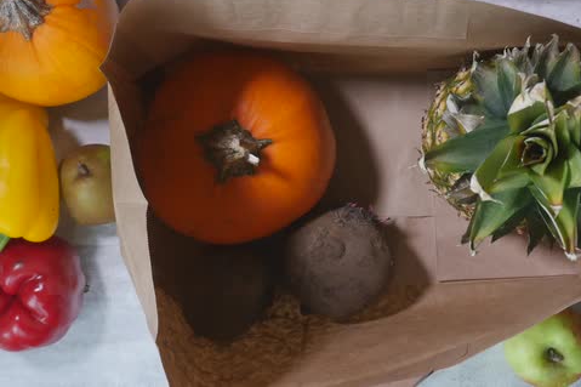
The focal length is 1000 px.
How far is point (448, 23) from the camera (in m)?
0.694
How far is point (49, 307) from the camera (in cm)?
80.0
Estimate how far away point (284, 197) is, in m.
0.746
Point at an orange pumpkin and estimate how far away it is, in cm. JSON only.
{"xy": [233, 148], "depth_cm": 70.8}
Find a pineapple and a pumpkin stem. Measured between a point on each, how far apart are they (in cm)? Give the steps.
Pineapple: at (539, 147), depth ≈ 63.1 cm
Pumpkin stem: at (232, 149), depth ≈ 70.8 cm
Gap across the image ≈ 20.3 cm
Depth gap = 70.8 - 63.1 = 7.7 cm
Total distance = √(gap across the image² + depth gap²) = √(20.3² + 7.7²) = 21.7 cm
